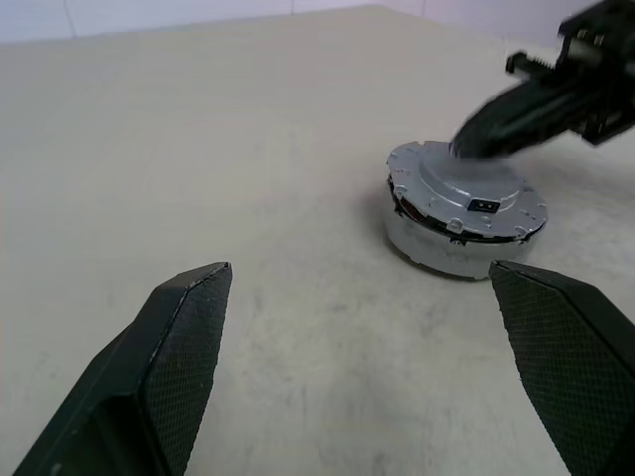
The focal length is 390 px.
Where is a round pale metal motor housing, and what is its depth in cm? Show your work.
Position in the image: (459, 215)
Edge pixels: (384, 188), (537, 237)
Apparent size = sqrt((537 - 384)^2 + (237 - 188)^2) = 161 px
True size: about 8.0 cm
Depth = focal length * true size / apparent size = 390 * 8.0 / 161 = 19.4 cm
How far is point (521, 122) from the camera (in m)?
0.179
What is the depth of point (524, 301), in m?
0.088
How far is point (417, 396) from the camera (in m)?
0.159
